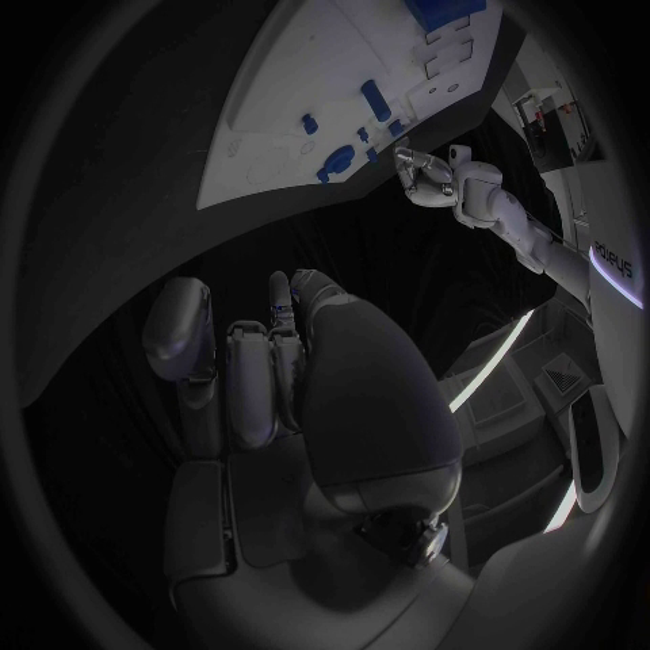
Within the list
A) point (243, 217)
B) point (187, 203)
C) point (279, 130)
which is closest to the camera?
point (279, 130)

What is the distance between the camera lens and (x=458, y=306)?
3.223 ft

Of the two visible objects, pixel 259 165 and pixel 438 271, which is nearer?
pixel 259 165

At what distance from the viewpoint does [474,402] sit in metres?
1.584

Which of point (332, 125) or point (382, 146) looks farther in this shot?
point (382, 146)

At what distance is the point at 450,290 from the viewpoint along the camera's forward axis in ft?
3.087

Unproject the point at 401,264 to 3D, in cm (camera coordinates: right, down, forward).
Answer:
(43.4, -26.2, 91.3)

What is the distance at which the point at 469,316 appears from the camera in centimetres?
101.8

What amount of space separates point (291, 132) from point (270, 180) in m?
0.106

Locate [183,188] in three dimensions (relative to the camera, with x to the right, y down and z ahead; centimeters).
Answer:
(-15.3, -12.0, 14.3)

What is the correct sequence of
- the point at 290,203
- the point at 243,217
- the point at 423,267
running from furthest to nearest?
the point at 423,267, the point at 290,203, the point at 243,217

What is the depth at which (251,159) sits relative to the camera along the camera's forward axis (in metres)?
0.170

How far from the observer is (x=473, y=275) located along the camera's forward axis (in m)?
0.922

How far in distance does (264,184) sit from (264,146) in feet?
0.263

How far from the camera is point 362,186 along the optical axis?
59.5 cm

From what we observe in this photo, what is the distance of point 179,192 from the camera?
143 millimetres

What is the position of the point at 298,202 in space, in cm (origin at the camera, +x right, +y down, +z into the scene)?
(-5.9, -24.7, 41.6)

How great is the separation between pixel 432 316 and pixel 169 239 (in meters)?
1.199

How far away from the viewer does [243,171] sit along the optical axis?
7.14 inches

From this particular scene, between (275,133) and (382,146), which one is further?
(382,146)

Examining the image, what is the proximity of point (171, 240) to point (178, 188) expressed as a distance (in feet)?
0.294

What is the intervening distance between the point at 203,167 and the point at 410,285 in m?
1.012

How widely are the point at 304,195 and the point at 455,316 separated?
112.3 cm
